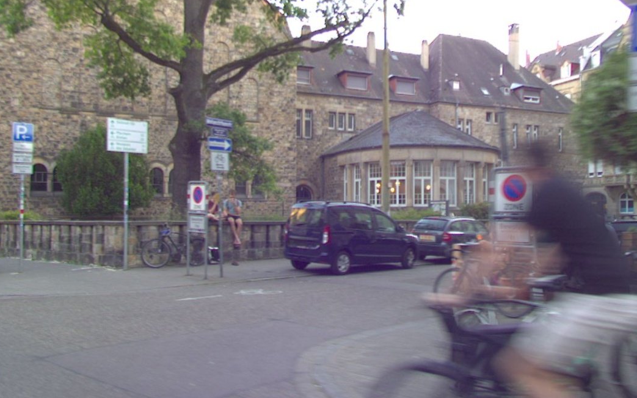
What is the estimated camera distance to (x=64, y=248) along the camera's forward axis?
16.6 m

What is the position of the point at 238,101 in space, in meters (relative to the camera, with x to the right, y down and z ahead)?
(-4.61, -5.52, 35.63)

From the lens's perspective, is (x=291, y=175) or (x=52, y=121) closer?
(x=52, y=121)

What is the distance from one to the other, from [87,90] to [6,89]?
3753 millimetres

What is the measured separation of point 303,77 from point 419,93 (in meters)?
9.13

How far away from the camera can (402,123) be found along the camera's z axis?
3660 centimetres

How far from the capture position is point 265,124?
36284mm

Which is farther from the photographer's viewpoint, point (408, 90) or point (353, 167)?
point (408, 90)

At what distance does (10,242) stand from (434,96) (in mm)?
30975

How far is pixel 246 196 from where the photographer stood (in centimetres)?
3604

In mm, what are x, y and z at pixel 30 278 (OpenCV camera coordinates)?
(-6253, 1673, 13575)

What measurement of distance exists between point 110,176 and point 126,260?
16.4m

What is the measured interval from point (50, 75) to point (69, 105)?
5.74 ft

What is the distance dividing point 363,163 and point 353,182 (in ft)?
6.24

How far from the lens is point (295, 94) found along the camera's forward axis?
3700 cm

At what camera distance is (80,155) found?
30.5m

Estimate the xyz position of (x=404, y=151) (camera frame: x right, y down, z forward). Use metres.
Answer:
(4.79, -2.56, 33.56)

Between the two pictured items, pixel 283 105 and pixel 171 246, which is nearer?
pixel 171 246

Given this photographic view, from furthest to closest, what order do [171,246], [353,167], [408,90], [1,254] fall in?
[408,90]
[353,167]
[1,254]
[171,246]

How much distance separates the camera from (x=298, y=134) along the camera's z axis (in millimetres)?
39835

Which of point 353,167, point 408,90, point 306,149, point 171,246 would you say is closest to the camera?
point 171,246

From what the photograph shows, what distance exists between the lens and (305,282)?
45.1 feet

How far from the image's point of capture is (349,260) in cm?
1532
